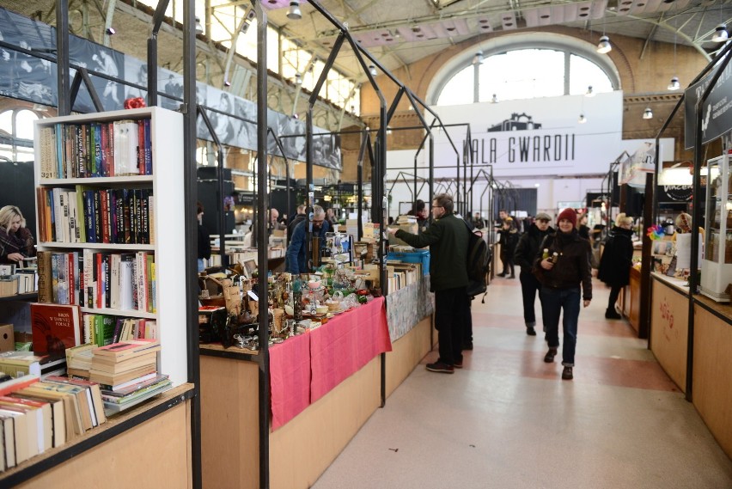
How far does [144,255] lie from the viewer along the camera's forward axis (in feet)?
6.36

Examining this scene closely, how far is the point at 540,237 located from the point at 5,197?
268 inches

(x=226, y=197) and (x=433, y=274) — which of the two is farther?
(x=226, y=197)

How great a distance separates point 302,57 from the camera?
56.9 ft

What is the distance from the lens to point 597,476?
9.50 ft

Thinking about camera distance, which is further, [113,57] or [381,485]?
[113,57]

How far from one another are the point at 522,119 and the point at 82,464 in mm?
17338

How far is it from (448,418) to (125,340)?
2479mm

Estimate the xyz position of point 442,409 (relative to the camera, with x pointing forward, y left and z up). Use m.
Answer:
(3.88, -0.58, -1.26)

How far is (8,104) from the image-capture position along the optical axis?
8.23m

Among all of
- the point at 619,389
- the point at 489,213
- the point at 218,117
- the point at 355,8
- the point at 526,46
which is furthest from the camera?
the point at 526,46

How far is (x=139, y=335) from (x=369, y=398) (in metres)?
2.05

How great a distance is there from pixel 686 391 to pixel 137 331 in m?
4.08

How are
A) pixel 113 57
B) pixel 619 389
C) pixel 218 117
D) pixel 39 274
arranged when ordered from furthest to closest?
pixel 218 117, pixel 113 57, pixel 619 389, pixel 39 274

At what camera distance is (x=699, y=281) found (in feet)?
13.5

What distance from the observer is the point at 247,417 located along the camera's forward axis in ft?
7.84

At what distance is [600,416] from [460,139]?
13.6 meters

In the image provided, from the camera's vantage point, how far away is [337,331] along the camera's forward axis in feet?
10.2

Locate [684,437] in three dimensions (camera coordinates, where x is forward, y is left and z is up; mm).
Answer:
(3402, -2127, -1286)

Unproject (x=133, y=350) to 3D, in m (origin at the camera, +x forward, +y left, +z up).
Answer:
(1.78, 0.81, -0.37)

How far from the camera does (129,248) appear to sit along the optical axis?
6.43 feet

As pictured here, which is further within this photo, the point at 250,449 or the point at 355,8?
the point at 355,8

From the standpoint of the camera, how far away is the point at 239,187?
19.6 metres
